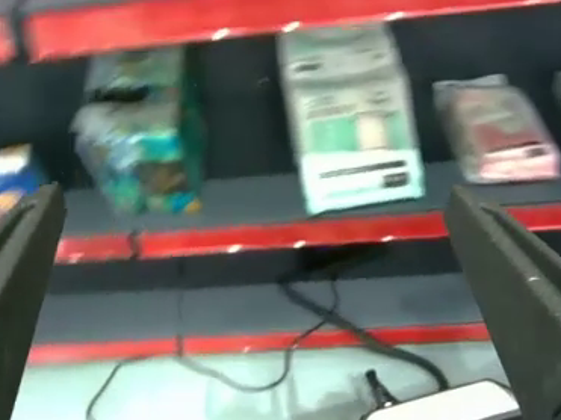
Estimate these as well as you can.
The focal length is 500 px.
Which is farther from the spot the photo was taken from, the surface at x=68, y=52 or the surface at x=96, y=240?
surface at x=96, y=240
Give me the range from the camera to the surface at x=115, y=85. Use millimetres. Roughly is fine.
666
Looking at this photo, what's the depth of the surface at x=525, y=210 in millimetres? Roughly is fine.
795
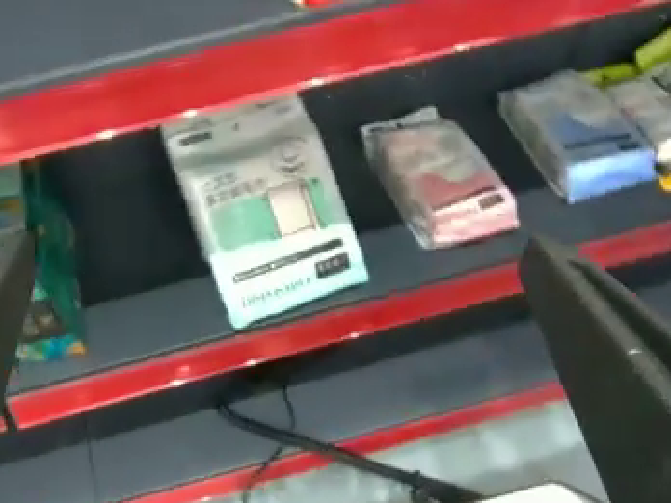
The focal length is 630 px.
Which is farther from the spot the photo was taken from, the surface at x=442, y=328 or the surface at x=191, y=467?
surface at x=442, y=328
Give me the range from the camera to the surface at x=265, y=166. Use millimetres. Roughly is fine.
735
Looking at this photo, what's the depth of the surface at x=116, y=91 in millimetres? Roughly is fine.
394
